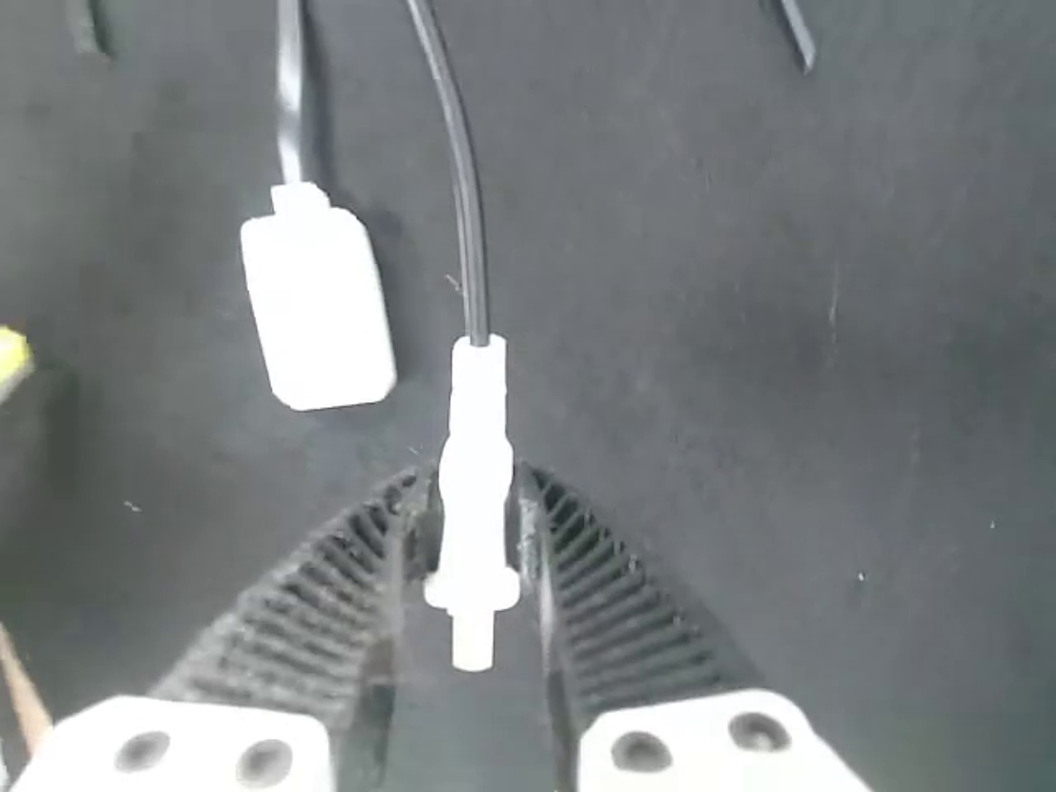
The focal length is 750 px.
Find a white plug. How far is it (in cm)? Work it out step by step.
Pixel: (314, 281)
Endpoints: (291, 184), (341, 405)
Span in the image = √((341 - 291)² + (405 - 184)²) = 227 px
Actual span ≈ 6.4 cm
Depth = focal length × actual span / span in the image = 750 × 6.4 / 227 = 21.1 cm
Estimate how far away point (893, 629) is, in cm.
23.5
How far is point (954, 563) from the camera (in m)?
0.230
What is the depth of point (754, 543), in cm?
23.2
